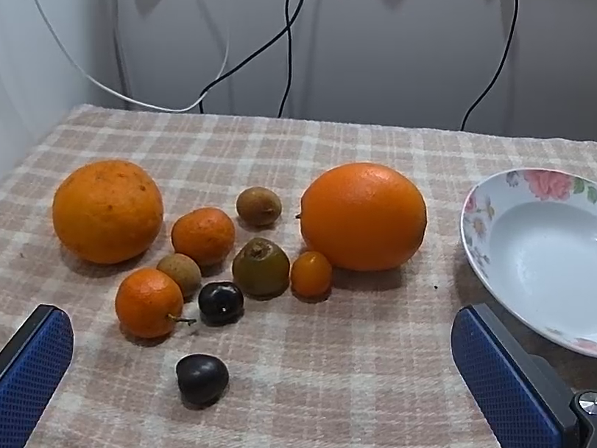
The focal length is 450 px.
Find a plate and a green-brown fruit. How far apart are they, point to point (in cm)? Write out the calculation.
Plate: pixel (573, 257), depth ≈ 26.6 cm
Green-brown fruit: pixel (262, 264), depth ≈ 25.5 cm
Gap in the image plane ≈ 22.1 cm
Depth gap = 26.6 − 25.5 = 1.1 cm
Straight-line distance = √(gap in the image plane² + depth gap²) = √(22.1² + 1.1²) = 22.1 cm
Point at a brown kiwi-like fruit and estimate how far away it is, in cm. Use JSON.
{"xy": [258, 203], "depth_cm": 30.5}
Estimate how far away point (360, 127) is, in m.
0.430
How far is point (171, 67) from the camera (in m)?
0.595
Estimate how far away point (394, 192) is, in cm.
25.1
